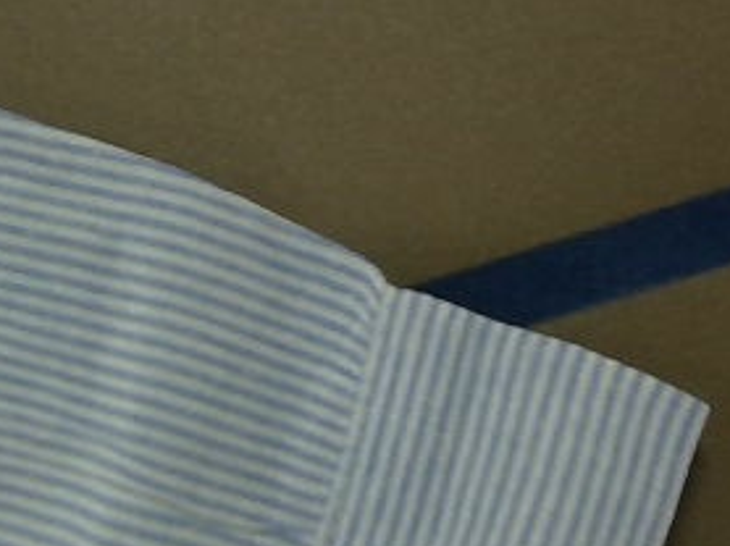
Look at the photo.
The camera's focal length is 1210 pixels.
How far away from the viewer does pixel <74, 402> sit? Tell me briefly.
Close to 169 millimeters.
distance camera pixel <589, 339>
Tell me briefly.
Approximately 169 millimeters.
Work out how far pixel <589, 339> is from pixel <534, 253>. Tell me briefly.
Around 14 millimeters.
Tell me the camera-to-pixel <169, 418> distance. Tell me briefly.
Estimated at 166 millimeters.
